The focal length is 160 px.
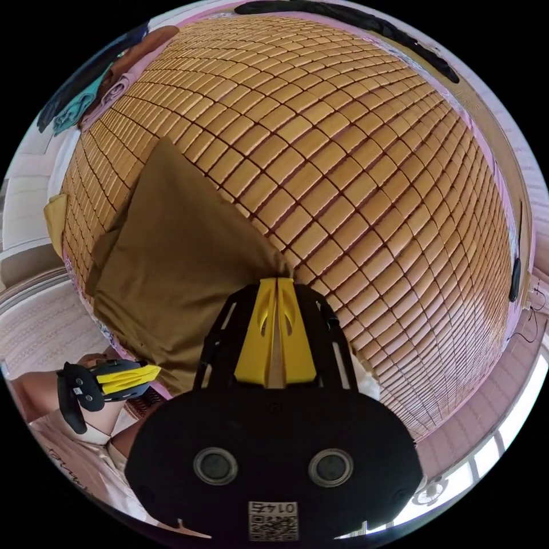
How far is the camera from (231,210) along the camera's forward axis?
13.2 cm

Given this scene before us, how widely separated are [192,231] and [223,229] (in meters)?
0.032

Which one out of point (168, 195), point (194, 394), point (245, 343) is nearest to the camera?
point (194, 394)

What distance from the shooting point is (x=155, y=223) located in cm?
13.9

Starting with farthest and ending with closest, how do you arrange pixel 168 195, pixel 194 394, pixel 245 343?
1. pixel 168 195
2. pixel 245 343
3. pixel 194 394

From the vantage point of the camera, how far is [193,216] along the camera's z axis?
13.4 cm

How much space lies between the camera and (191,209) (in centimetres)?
13.2

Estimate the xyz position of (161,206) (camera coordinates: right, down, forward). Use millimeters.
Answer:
(-118, -76, 134)

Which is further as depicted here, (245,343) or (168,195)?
(168,195)

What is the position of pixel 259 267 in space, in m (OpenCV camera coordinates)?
(-0.013, -0.010, 0.141)

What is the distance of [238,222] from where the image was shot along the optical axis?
134mm

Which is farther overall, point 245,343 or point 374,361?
point 374,361

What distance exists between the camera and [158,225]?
139 millimetres

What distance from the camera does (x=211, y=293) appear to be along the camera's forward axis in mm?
149

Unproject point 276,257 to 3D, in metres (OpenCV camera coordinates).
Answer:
(0.002, -0.019, 0.137)

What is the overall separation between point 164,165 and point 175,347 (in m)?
0.212

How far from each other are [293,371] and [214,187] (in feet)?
0.503

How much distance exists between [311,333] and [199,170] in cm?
16.7

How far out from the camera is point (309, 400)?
4.5cm

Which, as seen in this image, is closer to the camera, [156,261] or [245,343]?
[245,343]

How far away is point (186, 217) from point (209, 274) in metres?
0.061

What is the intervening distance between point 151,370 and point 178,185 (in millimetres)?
273

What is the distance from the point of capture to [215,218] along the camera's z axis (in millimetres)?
133
